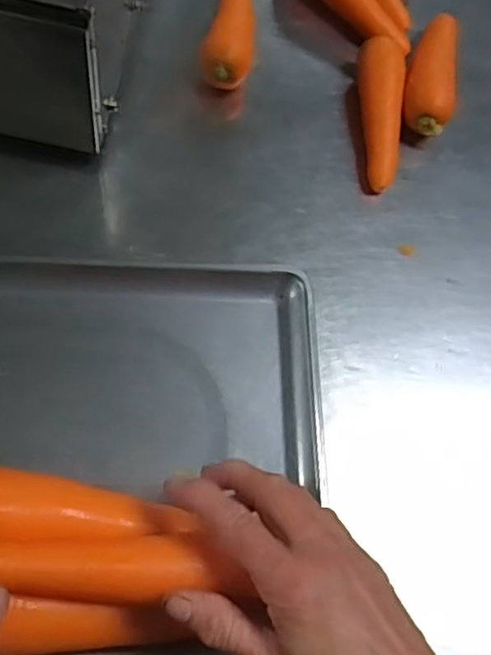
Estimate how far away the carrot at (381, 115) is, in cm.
61.1
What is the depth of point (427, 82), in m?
0.610
